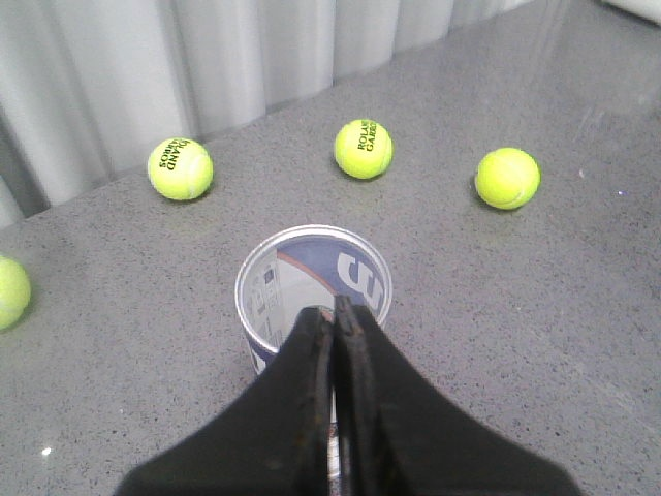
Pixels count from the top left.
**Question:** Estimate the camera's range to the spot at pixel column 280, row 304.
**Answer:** The depth is 29.3cm.

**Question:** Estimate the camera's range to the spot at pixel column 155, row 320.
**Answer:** The depth is 45.9cm.

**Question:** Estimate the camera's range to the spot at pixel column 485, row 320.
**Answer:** The depth is 47.3cm.

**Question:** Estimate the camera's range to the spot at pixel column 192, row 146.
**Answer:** The depth is 52.6cm.

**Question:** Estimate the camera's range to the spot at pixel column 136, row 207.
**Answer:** The depth is 55.3cm.

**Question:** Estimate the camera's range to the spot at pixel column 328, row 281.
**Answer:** The depth is 29.8cm.

